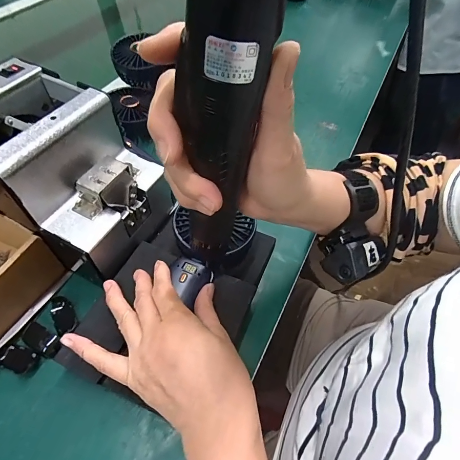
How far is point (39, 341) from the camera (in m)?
0.298
